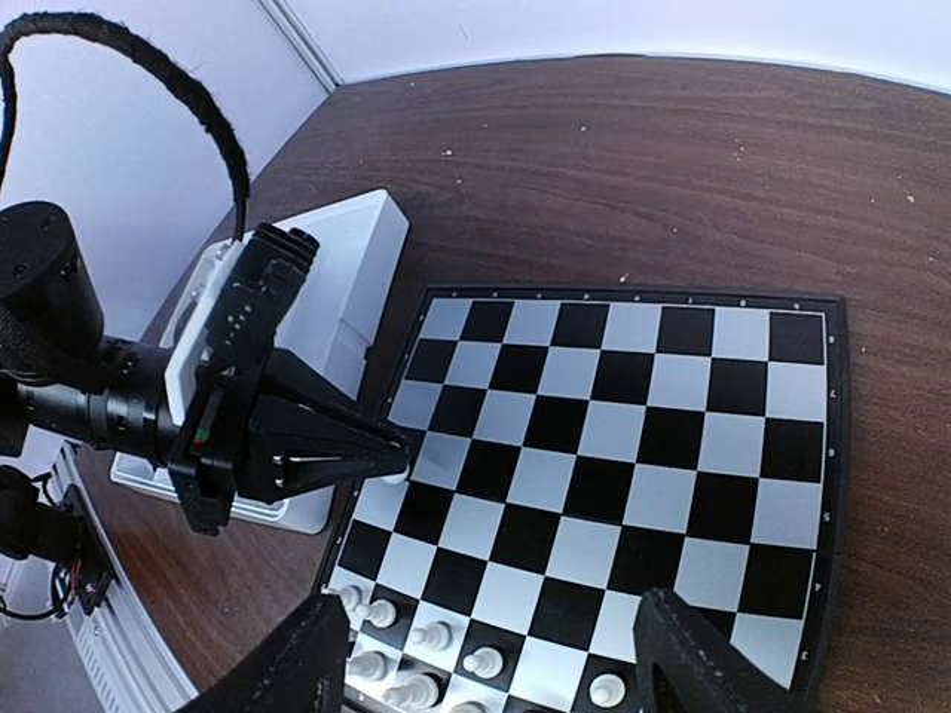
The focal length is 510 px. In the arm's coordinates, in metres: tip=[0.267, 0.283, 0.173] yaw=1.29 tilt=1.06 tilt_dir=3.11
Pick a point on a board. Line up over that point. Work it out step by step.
Board: at (618, 444)
Where the gripper would land: (618, 632)
Gap right in the image ≈ 0.010 m
Gap up in the image ≈ 0.095 m
Image right, in the arm's axes = (cos(yaw), sin(yaw)) = (cos(1.29), sin(1.29)) = (0.277, 0.961)
Image up, in the arm's axes = (-sin(yaw), cos(yaw)) = (-0.961, 0.277)
Move = gap right * image right + gap up * image up = 0.010 * (0.277, 0.961) + 0.095 * (-0.961, 0.277) = (-0.089, 0.036) m
Goal = tip + move = (0.267, 0.283) + (-0.089, 0.036) = (0.178, 0.319) m
Length of the move = sqrt((-0.089)^2 + 0.036^2) = 0.096 m
Lined up before the move (within 0.02 m)? 0.096 >= 0.02, so no
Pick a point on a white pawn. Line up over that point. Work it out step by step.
White pawn: at (486, 661)
Where the gripper would land: (618, 632)
Gap right in the image ≈ -0.062 m
Gap up in the image ≈ -0.011 m
Image right, in the arm's axes = (cos(yaw), sin(yaw)) = (cos(1.29), sin(1.29)) = (0.277, 0.961)
Image up, in the arm's axes = (-sin(yaw), cos(yaw)) = (-0.961, 0.277)
Move = gap right * image right + gap up * image up = -0.062 * (0.277, 0.961) + (-0.011) * (-0.961, 0.277) = (-0.007, -0.063) m
Goal = tip + move = (0.267, 0.283) + (-0.007, -0.063) = (0.260, 0.220) m
Length of the move = sqrt((-0.007)^2 + (-0.063)^2) = 0.063 m
Lined up before the move (within 0.02 m)? 0.063 >= 0.02, so no
